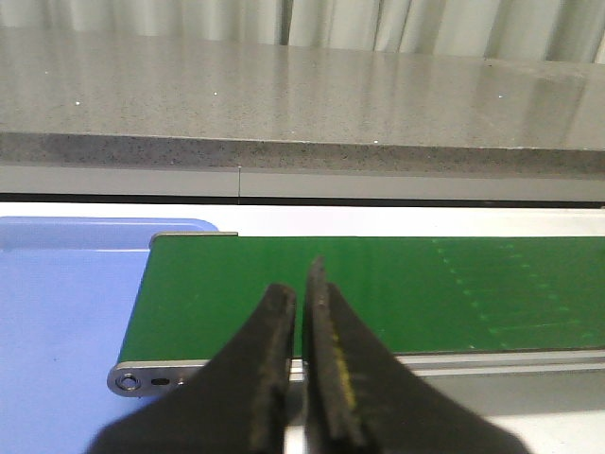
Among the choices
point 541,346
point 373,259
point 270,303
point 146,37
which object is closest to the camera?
point 270,303

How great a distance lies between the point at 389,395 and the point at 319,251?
14.24 inches

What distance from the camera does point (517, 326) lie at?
1.175ft

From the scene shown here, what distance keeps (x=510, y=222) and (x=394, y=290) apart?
1.082 feet

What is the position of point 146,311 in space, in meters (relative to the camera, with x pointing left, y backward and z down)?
(0.116, -0.343, 0.078)

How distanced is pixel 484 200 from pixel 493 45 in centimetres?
69.7

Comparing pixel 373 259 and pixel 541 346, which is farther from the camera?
pixel 373 259

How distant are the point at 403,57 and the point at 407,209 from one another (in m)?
0.617

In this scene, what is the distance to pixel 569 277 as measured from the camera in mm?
418

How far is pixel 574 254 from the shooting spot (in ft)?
1.479

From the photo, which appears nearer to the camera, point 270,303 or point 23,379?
point 270,303

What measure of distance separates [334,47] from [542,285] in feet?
2.848

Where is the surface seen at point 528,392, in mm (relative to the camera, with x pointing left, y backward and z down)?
(-189, -391, 156)

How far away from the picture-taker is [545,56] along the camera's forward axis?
1.185 m

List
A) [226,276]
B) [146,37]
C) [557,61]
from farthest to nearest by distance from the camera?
[557,61] > [146,37] > [226,276]

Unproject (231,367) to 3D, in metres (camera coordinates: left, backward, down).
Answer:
(0.012, -0.075, 0.026)

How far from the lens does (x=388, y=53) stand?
3.799ft

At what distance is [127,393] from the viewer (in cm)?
30.5

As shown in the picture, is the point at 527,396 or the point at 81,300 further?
the point at 81,300

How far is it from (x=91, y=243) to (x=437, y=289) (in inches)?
14.26

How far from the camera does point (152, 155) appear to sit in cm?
57.4

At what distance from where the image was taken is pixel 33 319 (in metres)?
0.414

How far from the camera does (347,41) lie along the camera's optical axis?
112.3 cm
